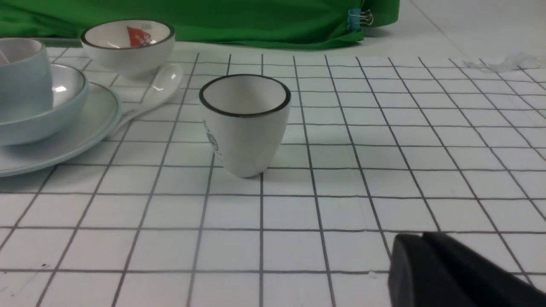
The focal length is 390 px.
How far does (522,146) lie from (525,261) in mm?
164

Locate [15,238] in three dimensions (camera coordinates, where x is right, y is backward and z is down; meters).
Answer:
(-0.197, -0.288, 0.058)

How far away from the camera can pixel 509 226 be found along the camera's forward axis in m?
0.315

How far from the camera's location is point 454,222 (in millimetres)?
317

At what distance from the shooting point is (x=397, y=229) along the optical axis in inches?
12.16

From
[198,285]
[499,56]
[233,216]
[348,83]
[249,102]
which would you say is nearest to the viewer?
[198,285]

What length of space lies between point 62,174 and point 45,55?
0.107m

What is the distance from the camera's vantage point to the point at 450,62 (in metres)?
0.567

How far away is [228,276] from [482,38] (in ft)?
1.959

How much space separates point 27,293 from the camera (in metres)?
0.254

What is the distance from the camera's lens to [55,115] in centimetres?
34.2

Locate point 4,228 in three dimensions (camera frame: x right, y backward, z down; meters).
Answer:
(-0.211, -0.295, 0.052)

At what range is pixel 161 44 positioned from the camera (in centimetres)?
46.1

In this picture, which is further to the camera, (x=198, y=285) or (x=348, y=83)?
(x=348, y=83)

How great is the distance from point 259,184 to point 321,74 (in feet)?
0.762

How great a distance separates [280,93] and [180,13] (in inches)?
13.20

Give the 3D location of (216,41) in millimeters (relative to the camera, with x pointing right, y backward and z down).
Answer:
(-100, -599, -184)

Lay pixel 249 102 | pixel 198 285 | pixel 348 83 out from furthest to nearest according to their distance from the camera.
pixel 348 83, pixel 249 102, pixel 198 285

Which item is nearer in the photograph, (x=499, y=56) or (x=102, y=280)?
(x=102, y=280)

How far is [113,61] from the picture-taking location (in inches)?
17.78

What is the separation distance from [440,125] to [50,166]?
39.7 centimetres

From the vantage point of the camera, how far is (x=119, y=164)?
35.9 centimetres

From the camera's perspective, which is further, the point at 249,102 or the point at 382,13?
the point at 382,13
